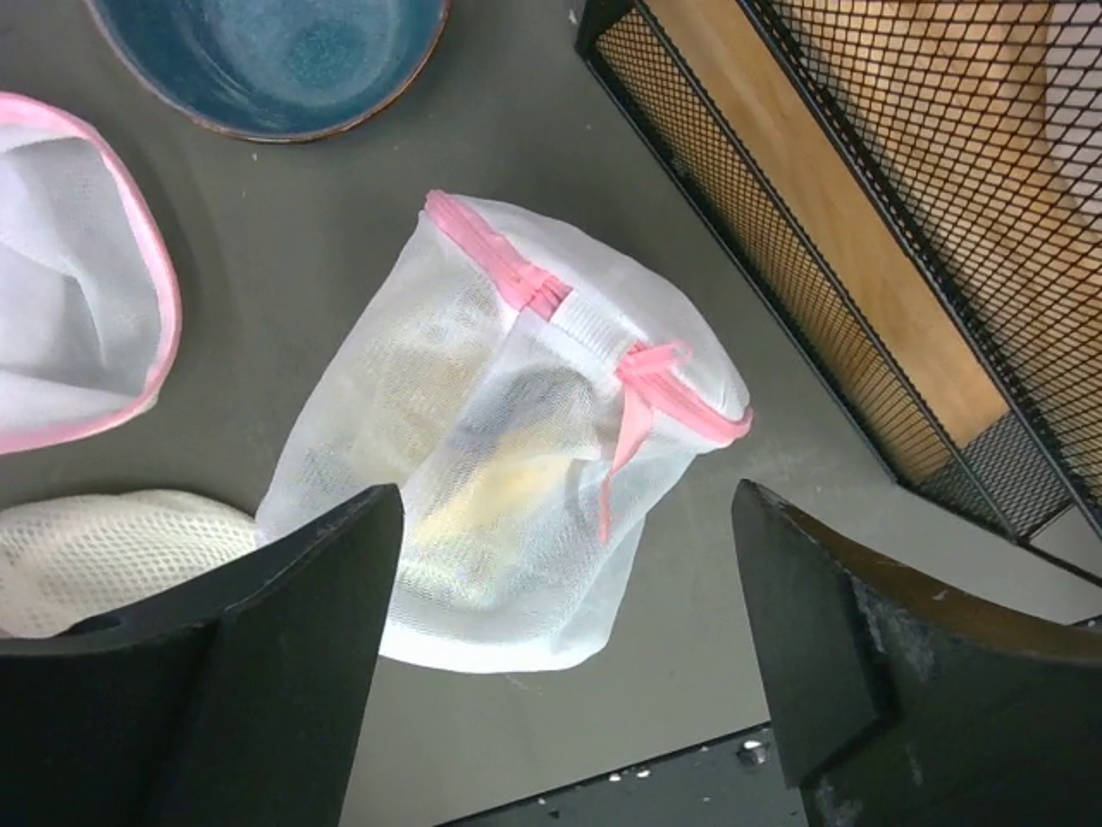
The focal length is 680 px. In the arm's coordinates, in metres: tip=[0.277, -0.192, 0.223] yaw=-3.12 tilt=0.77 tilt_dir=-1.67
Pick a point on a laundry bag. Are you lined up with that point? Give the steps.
Laundry bag: at (90, 300)
Going straight down, the gripper lands at: (543, 457)
Gap right in the picture: about -0.196 m
Gap up in the picture: about 0.055 m
Picture right, in the arm's axes = (cos(yaw), sin(yaw)) = (cos(-3.12), sin(-3.12)) = (-1.000, -0.022)
Picture up, in the arm's axes = (-sin(yaw), cos(yaw)) = (0.022, -1.000)
Move = gap right * picture right + gap up * picture up = -0.196 * (-1.000, -0.022) + 0.055 * (0.022, -1.000) = (0.197, -0.051) m
Target = tip + move = (0.277, -0.192) + (0.197, -0.051) = (0.474, -0.243) m
Distance to move = sqrt(0.197^2 + (-0.051)^2) = 0.203 m
Lined up (within 0.02 m)? 0.203 >= 0.02, so no
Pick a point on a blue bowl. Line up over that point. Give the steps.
Blue bowl: at (259, 69)
Going straight down, the gripper lands at: (543, 457)
Gap right in the picture: about -0.121 m
Gap up in the picture: about 0.162 m
Picture right, in the arm's axes = (cos(yaw), sin(yaw)) = (cos(-3.12), sin(-3.12)) = (-1.000, -0.022)
Picture up, in the arm's axes = (-sin(yaw), cos(yaw)) = (0.022, -1.000)
Move = gap right * picture right + gap up * picture up = -0.121 * (-1.000, -0.022) + 0.162 * (0.022, -1.000) = (0.125, -0.159) m
Target = tip + move = (0.277, -0.192) + (0.125, -0.159) = (0.402, -0.351) m
Distance to move = sqrt(0.125^2 + (-0.159)^2) = 0.202 m
Lined up already (within 0.02 m)? 0.202 >= 0.02, so no
